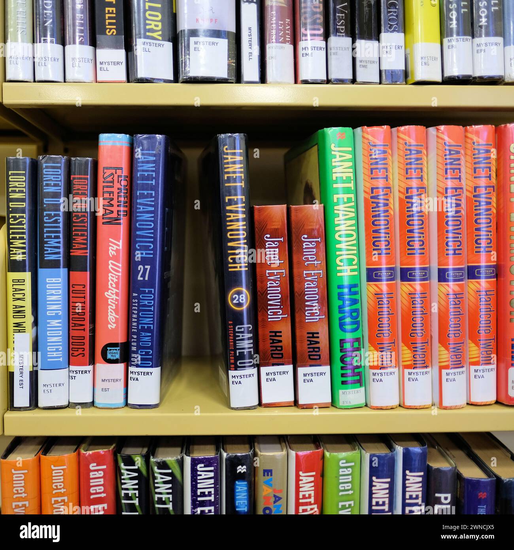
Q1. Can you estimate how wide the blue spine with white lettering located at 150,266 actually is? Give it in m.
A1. 0.032

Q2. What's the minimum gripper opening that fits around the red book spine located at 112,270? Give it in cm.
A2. 2.6

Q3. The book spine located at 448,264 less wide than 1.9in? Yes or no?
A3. yes

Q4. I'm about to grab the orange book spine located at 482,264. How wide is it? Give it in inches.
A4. 1.0

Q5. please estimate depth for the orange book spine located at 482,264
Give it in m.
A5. 0.486

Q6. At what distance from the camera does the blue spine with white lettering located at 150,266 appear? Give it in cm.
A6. 47.4

